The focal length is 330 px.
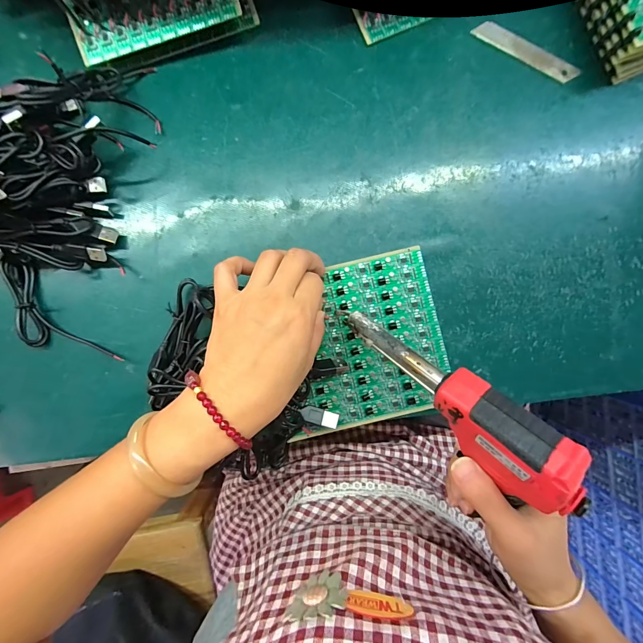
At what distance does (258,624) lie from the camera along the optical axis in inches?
7.76

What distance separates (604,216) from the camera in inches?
11.72

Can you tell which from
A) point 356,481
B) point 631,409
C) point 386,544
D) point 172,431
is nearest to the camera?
point 172,431

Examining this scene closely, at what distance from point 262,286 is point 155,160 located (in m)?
0.179

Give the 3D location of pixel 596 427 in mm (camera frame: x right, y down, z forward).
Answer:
(650, 249, 783)

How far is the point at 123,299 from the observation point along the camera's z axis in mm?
300

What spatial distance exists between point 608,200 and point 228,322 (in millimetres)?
347

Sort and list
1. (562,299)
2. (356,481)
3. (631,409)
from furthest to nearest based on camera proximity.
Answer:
(631,409), (356,481), (562,299)

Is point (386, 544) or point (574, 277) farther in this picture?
point (574, 277)

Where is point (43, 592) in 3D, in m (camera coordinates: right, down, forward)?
(-0.170, 0.165, 0.202)

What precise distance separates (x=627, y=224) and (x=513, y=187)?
106 mm

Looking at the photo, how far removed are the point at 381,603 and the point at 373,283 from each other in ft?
0.733

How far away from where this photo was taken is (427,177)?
29.9 centimetres

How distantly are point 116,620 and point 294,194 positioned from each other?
2.020ft

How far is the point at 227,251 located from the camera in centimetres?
29.5

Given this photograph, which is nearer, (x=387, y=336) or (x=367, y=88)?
(x=387, y=336)

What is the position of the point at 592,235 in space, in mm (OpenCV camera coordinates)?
(243, -77, 297)

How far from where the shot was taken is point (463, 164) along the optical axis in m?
0.297

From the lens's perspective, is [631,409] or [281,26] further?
[631,409]

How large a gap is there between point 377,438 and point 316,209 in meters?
0.276

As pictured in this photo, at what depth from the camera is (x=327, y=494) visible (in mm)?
327

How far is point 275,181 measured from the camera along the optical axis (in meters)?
0.301

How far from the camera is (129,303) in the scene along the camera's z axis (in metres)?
0.299
